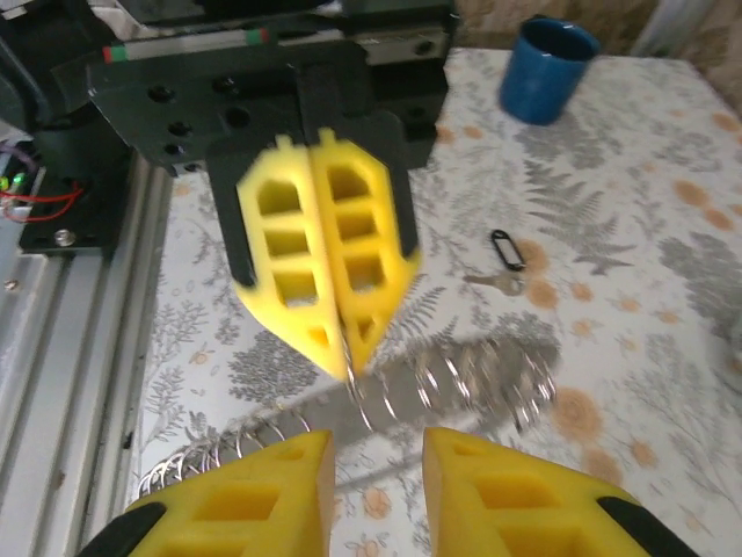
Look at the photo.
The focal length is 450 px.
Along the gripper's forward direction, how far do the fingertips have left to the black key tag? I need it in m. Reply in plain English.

Something like 0.319 meters.

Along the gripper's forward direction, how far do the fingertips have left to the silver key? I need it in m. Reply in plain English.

Something like 0.289 meters.

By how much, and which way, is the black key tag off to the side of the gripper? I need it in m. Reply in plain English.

My estimate is 0.123 meters right.

